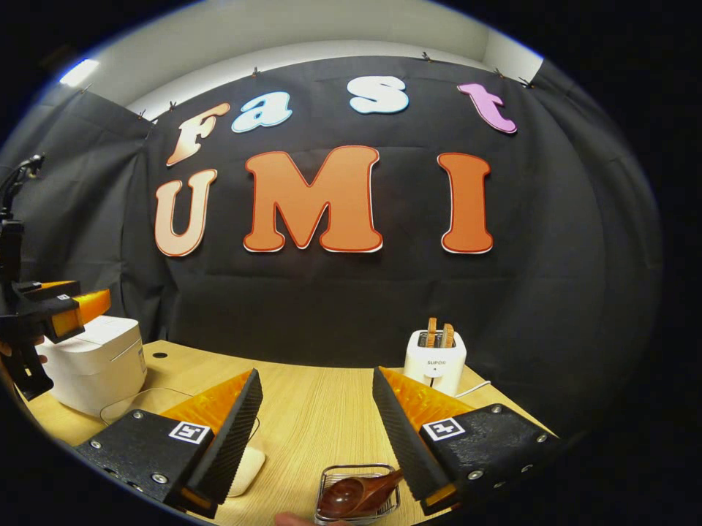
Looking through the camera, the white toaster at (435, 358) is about three hundred seventy-four millimetres away.
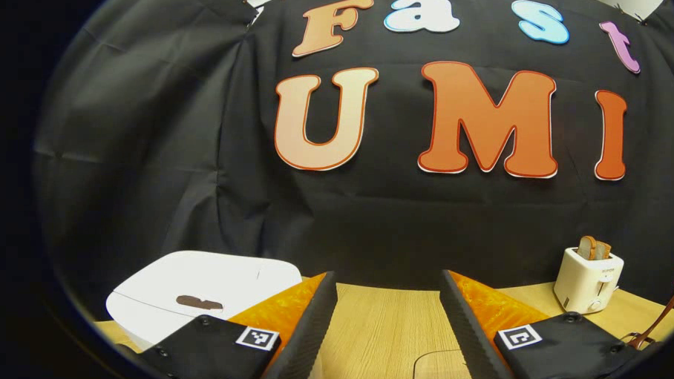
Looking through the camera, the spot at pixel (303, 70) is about seven hundred six millimetres away.
